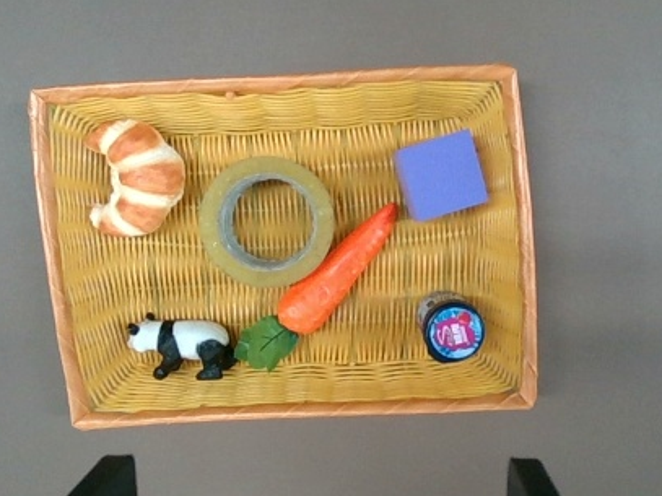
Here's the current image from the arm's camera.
in this photo, which way does the tape seen at [269, 269] have to slide to end up at the tray seen at [373, 134]: right or left? Format: JSON
Answer:
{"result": "right"}
Should the tray seen at [373, 134] go down or up in the frame in order to reach the tape seen at [269, 269]? Format: JSON
Answer:
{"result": "down"}
Is the tape seen at [269, 269] narrow enough for the robot's fingers, which open to 0.2 m? Format: JSON
Answer:
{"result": true}
